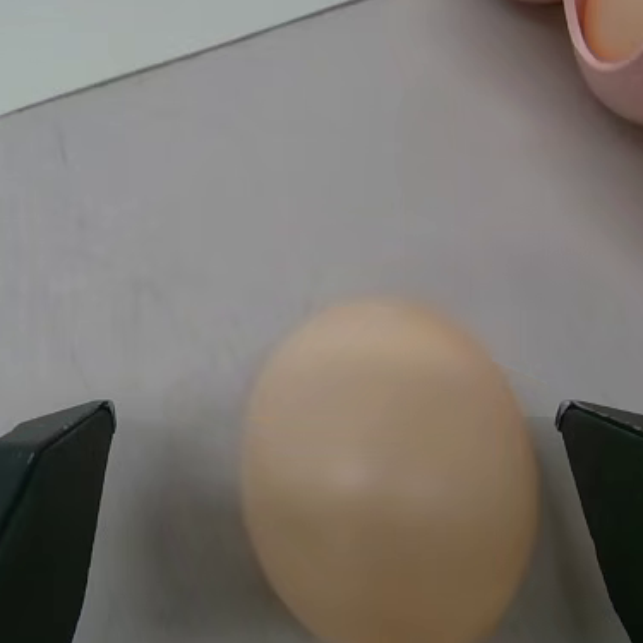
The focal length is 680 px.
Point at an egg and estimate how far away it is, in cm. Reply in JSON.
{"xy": [388, 477], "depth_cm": 8.2}
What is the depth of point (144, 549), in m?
0.108
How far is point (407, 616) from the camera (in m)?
0.085
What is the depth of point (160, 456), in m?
0.115
